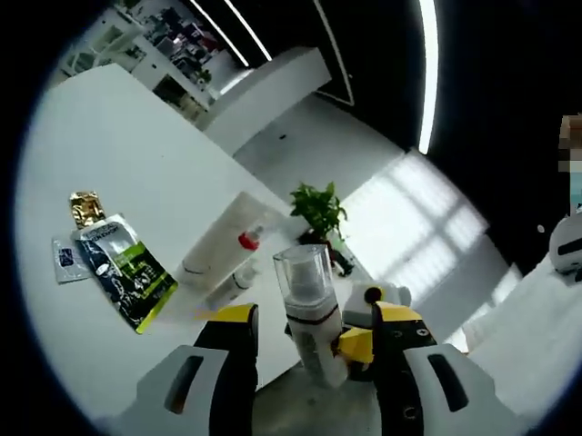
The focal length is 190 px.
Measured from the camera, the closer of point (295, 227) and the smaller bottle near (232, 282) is the smaller bottle near (232, 282).
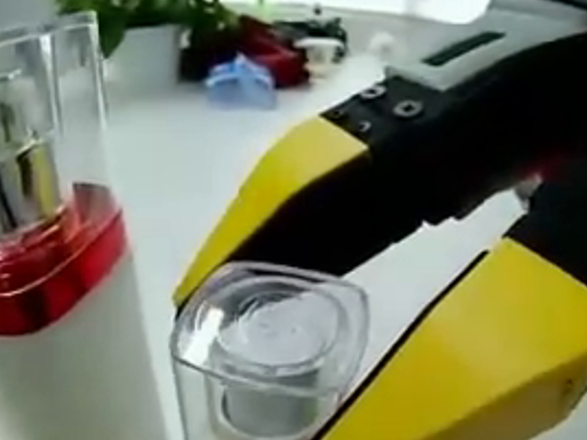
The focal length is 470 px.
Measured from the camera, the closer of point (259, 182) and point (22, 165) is point (22, 165).
